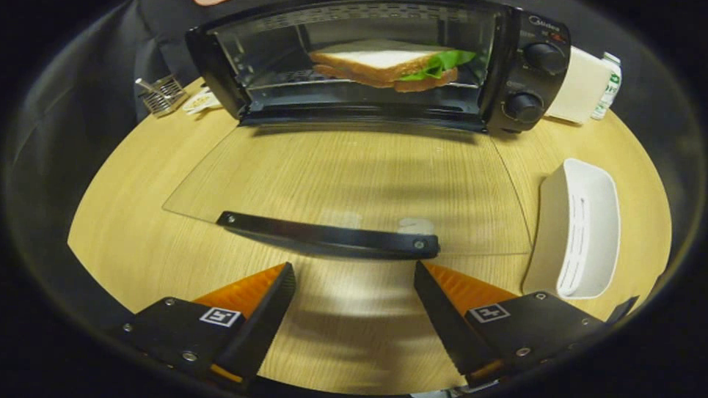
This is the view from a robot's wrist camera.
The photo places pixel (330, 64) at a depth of 20.6 centimeters.
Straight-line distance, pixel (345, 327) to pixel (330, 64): 26.6 centimeters.
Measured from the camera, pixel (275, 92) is 26.3 centimeters away.
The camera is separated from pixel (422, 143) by 23.2 centimeters.
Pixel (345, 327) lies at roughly 14.5 centimeters from the camera.
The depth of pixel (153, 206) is 23.5 centimeters.
